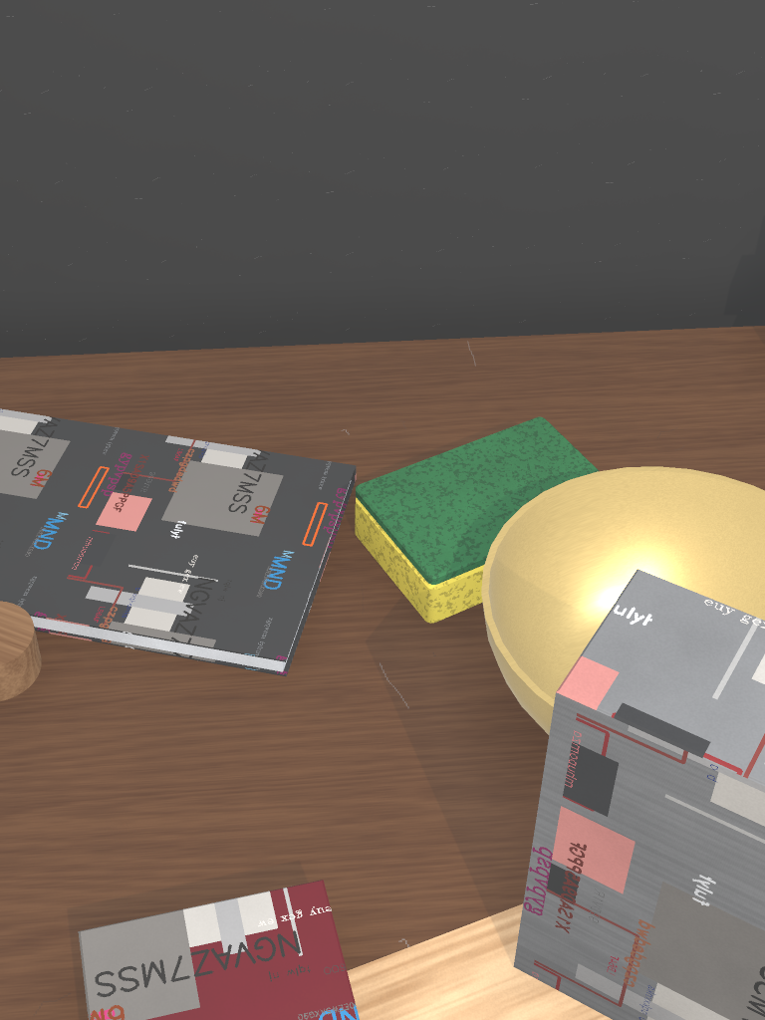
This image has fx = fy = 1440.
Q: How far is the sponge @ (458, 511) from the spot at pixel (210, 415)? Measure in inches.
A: 6.7 inches
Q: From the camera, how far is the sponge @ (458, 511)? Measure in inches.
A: 26.5 inches
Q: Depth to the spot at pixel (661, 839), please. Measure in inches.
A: 17.5 inches
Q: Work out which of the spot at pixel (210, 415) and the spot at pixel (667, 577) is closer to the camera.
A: the spot at pixel (667, 577)
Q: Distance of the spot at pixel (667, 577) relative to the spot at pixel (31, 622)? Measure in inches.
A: 11.3 inches
